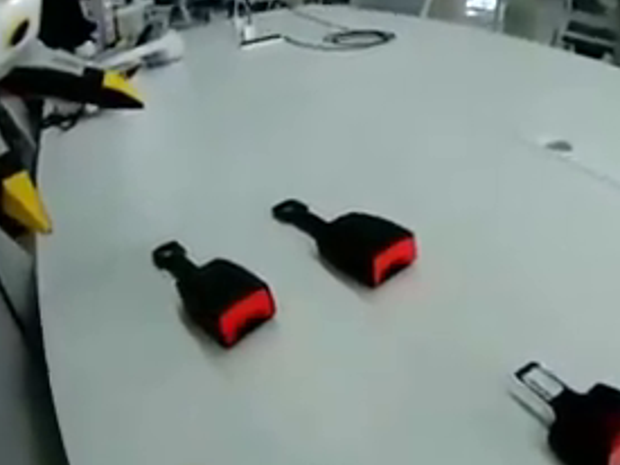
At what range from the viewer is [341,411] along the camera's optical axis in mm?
270

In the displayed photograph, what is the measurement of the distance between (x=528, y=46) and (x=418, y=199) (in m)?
0.85

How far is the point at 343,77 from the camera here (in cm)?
84.6

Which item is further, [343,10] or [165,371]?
[343,10]

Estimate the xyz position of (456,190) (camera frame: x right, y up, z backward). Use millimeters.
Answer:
(148, 44, -467)

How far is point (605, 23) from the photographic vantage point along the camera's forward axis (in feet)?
8.00

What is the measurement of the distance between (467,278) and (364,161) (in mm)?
228

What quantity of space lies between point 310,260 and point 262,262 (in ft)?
0.13

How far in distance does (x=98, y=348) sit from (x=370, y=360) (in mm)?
214

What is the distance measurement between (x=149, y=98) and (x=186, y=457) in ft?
2.59

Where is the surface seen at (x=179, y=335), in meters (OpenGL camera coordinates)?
(-0.101, -0.073, -0.343)

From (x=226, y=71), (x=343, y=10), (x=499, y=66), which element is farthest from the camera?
(x=343, y=10)

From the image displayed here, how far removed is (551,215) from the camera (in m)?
0.41

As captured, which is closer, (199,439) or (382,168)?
(199,439)

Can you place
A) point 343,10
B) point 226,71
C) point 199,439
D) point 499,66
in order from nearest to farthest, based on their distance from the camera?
point 199,439 → point 499,66 → point 226,71 → point 343,10

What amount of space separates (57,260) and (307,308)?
0.29m

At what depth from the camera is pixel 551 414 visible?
24.1 centimetres

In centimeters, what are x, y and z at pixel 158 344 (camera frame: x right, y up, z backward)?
(-11.6, -7.8, -33.8)

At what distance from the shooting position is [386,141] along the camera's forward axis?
58.5 cm

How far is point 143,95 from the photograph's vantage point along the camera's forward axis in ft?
3.03

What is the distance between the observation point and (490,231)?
401 mm

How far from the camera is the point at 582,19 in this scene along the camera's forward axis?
2.65m

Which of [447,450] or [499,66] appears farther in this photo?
[499,66]
